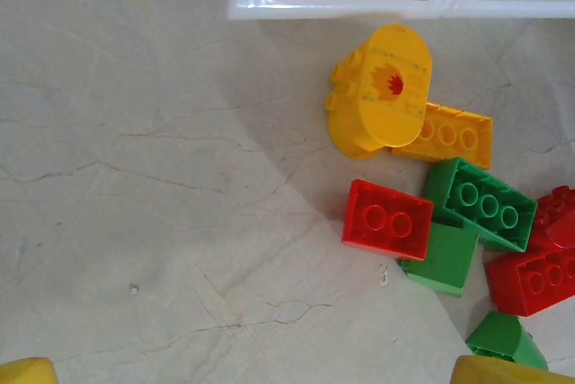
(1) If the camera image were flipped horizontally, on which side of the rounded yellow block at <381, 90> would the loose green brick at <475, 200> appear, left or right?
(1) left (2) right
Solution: (1) left
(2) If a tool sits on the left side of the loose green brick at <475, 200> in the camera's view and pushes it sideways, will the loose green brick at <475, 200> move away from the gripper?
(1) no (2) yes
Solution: (2) yes
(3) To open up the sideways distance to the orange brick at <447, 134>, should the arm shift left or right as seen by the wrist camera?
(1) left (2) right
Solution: (1) left
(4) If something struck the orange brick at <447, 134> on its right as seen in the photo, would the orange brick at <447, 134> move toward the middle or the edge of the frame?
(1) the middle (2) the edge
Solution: (1) the middle
